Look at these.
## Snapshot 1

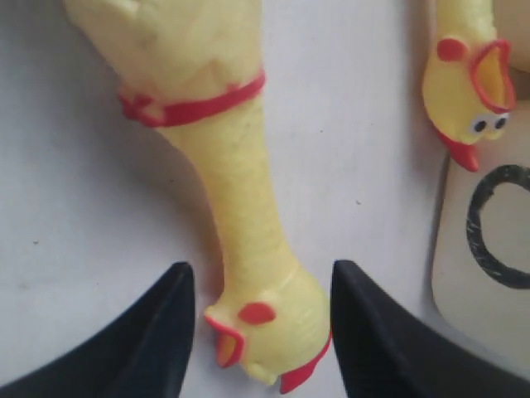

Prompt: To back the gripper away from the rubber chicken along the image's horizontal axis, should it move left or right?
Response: left

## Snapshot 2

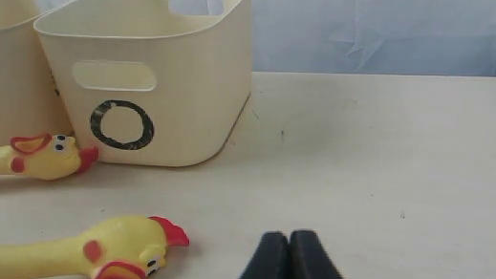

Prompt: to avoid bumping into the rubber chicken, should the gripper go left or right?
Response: right

